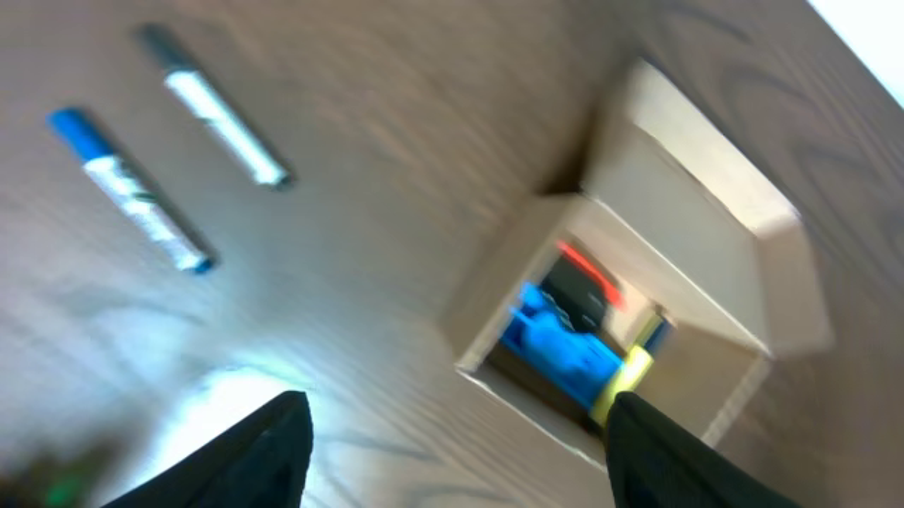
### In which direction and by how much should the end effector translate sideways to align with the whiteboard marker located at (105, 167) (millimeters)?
left 244

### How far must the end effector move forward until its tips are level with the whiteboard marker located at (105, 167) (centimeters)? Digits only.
23.9

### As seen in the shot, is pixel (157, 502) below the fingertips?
yes

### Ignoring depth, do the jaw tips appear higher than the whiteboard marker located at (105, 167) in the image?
no

